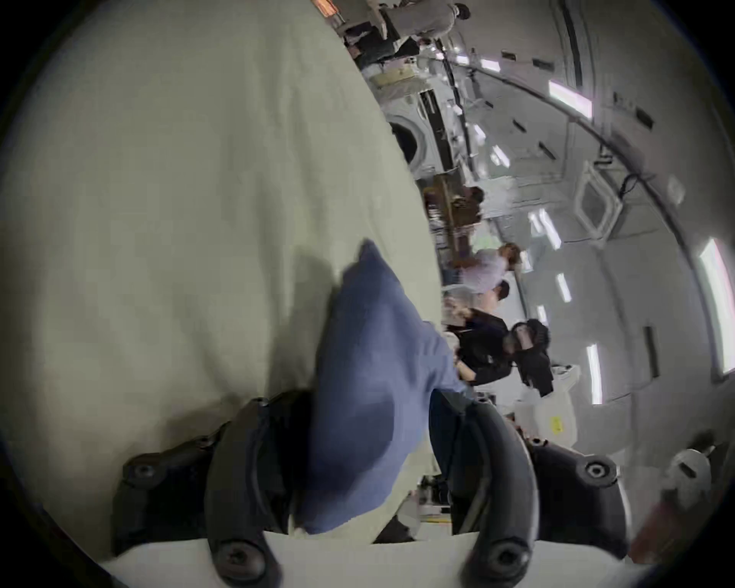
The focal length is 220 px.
Estimate how far from the lens point (x=500, y=254) is. (in meters)
1.54 meters
Which of point (x=452, y=262) and point (x=513, y=178) is at the front, depth-wise?
point (x=452, y=262)
Please determine how far apart point (x=513, y=178) and point (x=469, y=213) are. (in meters)
6.12 meters
Give me the depth of point (x=498, y=273). (in meters)
1.56 meters
Point (x=500, y=254) from point (x=452, y=262), distance? (in meters)
0.41 meters
Looking at this photo, what's the depth of point (x=472, y=295)? (in meters)
1.51 meters
Point (x=511, y=256) — depth? (in meters)
1.52 meters
Estimate how far from the lens point (x=469, y=213) is. (in meters)
1.53 meters
